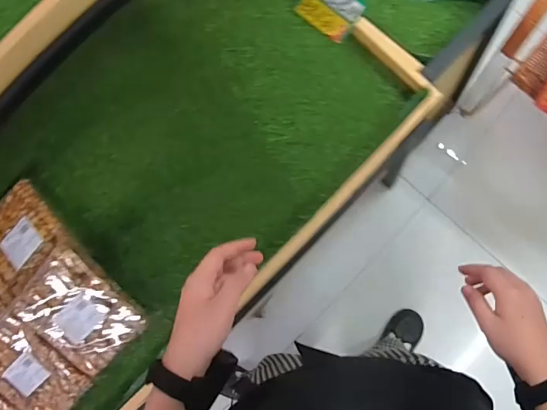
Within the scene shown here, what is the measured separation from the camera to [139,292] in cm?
82.7

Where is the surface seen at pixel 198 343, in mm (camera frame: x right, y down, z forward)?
(-68, 122, 404)

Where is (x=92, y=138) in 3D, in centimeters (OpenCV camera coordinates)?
(-35.3, -11.4, 86.3)

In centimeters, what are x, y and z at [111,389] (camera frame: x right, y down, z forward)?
(-30.8, 34.6, 80.1)

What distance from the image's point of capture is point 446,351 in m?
1.36

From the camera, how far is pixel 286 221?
0.83 m

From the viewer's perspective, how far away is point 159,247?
2.734 feet

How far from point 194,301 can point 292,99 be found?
1.732 ft

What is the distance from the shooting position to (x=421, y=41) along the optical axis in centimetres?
91.4

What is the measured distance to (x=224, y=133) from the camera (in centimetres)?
85.5

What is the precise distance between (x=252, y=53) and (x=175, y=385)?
64.6 centimetres

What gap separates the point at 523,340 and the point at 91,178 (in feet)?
2.48

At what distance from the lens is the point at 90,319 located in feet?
2.46

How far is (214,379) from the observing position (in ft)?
1.46

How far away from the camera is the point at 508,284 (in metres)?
0.42
